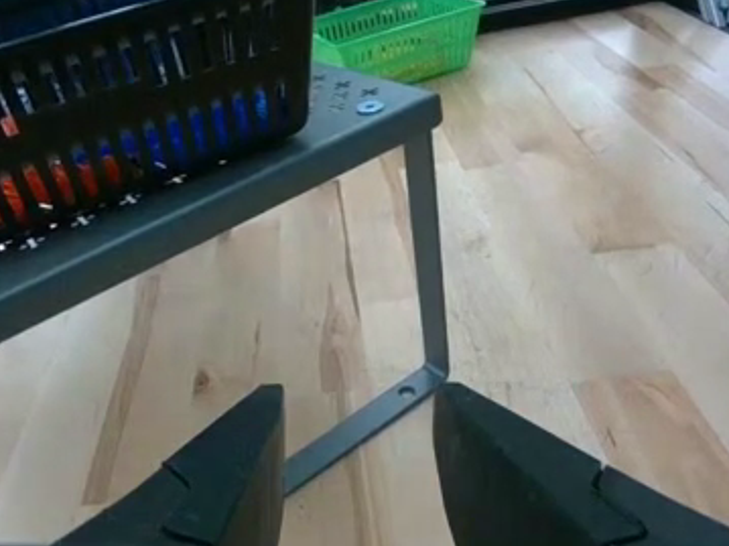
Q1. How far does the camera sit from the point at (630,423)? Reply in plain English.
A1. The distance between the lens and the point at (630,423) is 26.8 cm.

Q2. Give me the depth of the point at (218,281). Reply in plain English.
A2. The point at (218,281) is at a depth of 38.7 cm.

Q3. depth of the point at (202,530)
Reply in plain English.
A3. The range from the camera to the point at (202,530) is 5.8 cm.

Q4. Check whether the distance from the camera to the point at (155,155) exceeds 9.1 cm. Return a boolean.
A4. true

